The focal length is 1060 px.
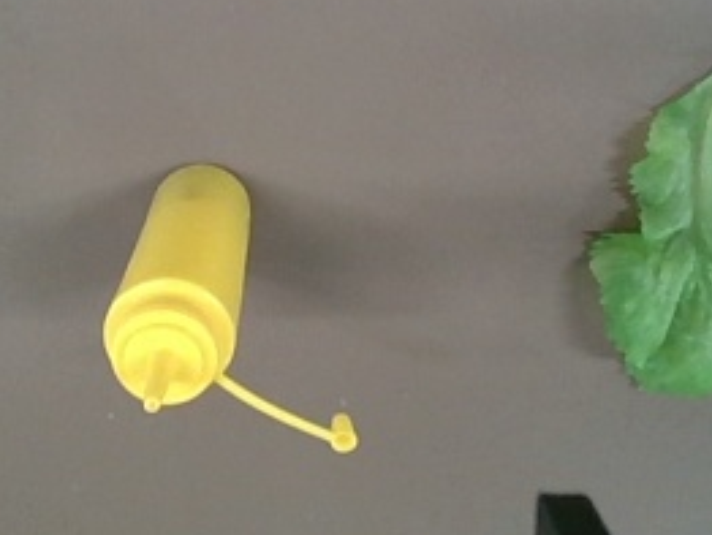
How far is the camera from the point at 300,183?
1.667ft

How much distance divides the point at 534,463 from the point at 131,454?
0.214 m

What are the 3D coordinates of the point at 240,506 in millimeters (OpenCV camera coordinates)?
(-63, 128, 585)

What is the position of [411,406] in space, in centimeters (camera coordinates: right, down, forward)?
(2.8, 7.1, 56.4)

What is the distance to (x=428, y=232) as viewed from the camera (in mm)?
523

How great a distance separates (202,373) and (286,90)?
164mm

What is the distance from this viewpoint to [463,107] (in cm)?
49.7

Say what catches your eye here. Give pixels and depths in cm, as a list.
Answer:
- leaf (707,264): 52.8 cm
- bottle (175,281): 38.1 cm

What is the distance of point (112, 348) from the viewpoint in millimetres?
377

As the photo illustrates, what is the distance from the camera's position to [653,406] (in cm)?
57.4

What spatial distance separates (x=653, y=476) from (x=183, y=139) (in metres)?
0.312

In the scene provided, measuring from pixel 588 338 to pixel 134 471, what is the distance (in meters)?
0.248

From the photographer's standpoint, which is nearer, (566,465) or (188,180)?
(188,180)

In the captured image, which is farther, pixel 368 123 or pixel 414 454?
pixel 414 454

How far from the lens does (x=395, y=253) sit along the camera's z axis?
0.527 m

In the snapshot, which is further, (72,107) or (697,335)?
(697,335)

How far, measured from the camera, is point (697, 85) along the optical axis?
49.6 centimetres

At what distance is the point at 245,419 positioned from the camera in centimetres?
56.2
